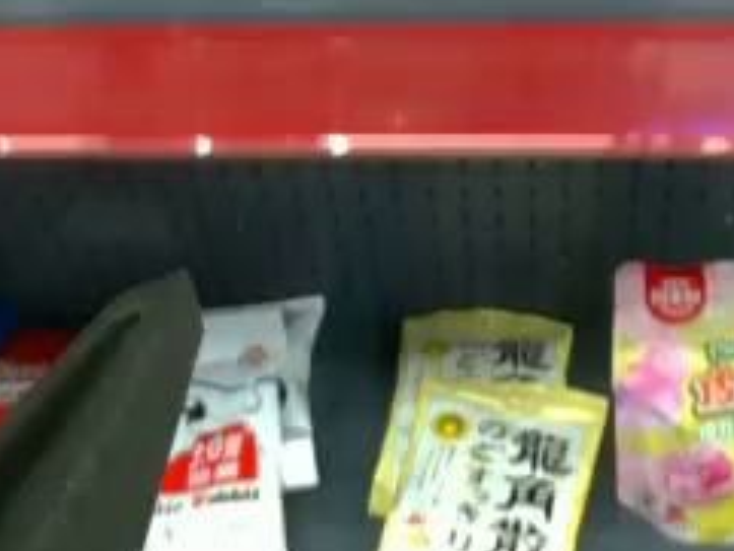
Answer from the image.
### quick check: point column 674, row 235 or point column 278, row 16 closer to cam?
That's point column 278, row 16.

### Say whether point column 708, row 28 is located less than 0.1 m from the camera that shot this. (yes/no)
No.

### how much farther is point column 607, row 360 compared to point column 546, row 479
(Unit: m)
Approximately 0.100 m.

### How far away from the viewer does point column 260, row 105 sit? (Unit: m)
About 0.331 m.

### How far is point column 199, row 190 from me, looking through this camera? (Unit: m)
About 0.772 m from the camera.

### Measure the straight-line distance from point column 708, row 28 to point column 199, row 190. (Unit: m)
Roughly 0.521 m in a straight line.

